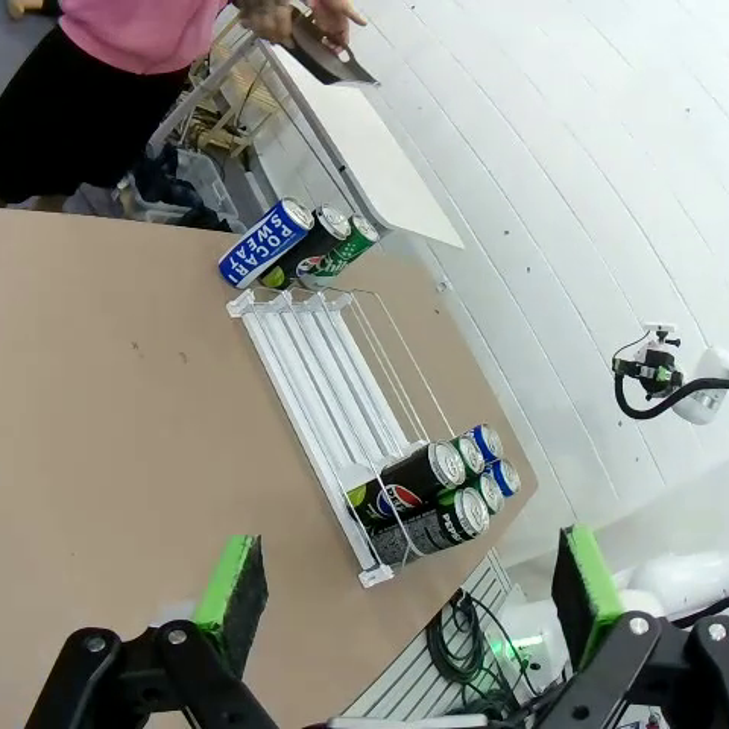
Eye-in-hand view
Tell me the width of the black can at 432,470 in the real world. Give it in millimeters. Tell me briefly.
Probably around 53 mm.

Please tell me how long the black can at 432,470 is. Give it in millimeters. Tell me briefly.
131 mm, roughly.

